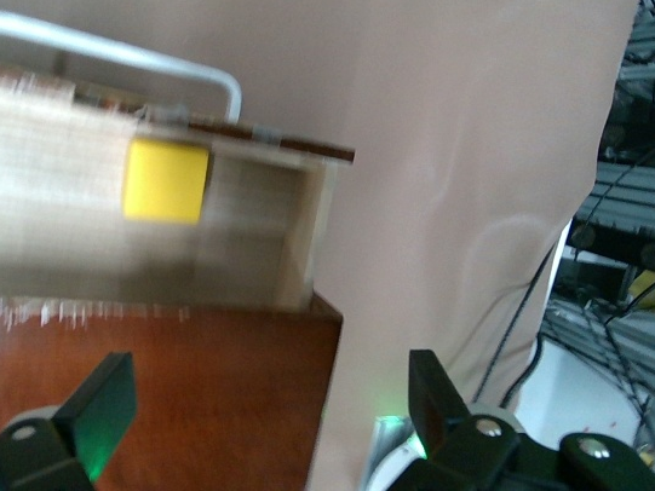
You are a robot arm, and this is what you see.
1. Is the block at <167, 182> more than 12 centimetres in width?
no
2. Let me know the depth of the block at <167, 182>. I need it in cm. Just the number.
31.4
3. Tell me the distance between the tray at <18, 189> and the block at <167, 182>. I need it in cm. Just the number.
10.3
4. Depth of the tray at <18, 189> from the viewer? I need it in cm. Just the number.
31.8
